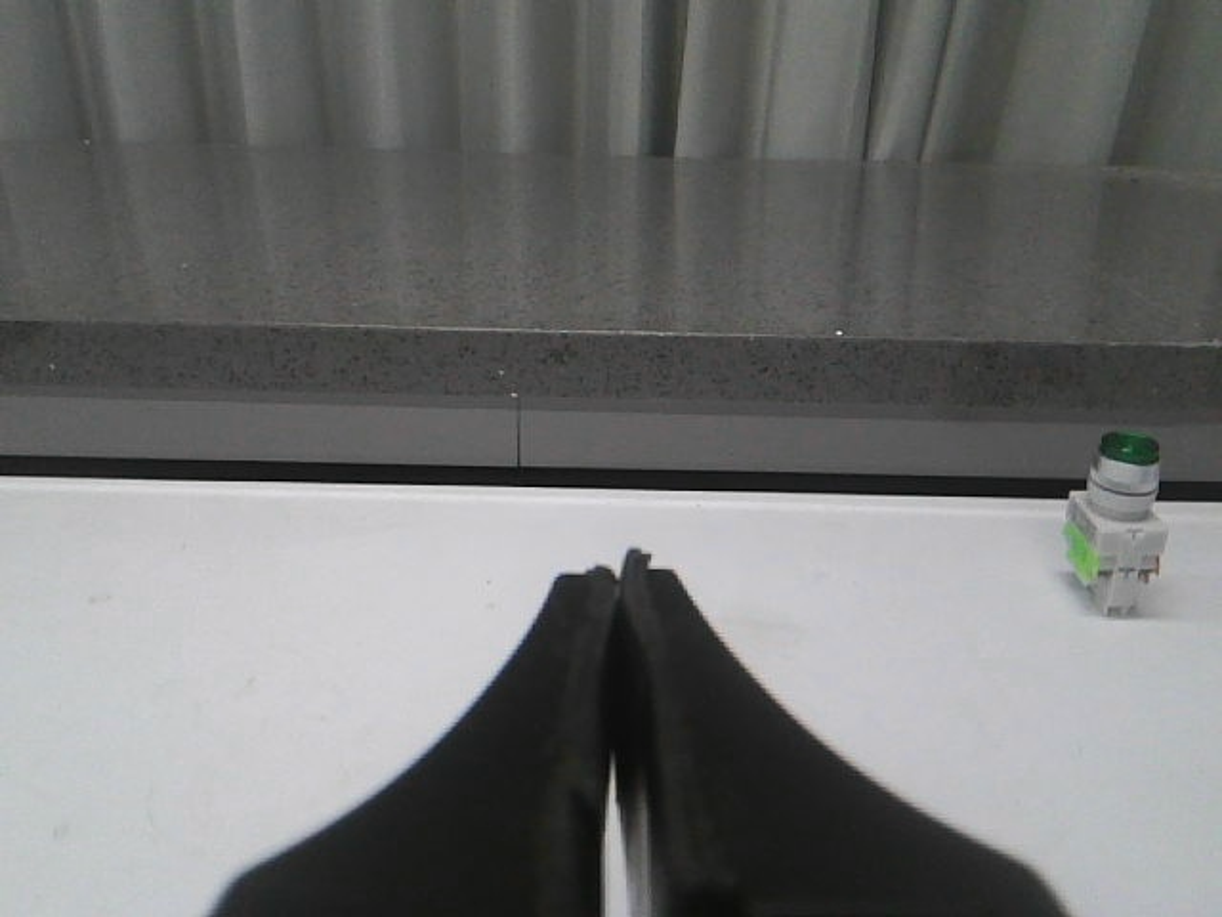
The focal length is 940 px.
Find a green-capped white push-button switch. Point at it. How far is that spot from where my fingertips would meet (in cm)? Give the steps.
Where the fingertips would meet: pixel (609, 688), depth ≈ 11.6 cm
Green-capped white push-button switch: pixel (1119, 549), depth ≈ 42.1 cm
Ahead = object depth − fingertip depth = 42.1 − 11.6 = 30.5 cm
Right of the fingertips ≈ 22.5 cm
Down from the fingertips ≈ 2.4 cm
Straight-line distance = √(ahead² + right² + down²) = √(30.5² + 22.5² + 2.4²) = 38.0 cm
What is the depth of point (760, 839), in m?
0.059
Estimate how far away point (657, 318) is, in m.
0.518
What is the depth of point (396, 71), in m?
1.028
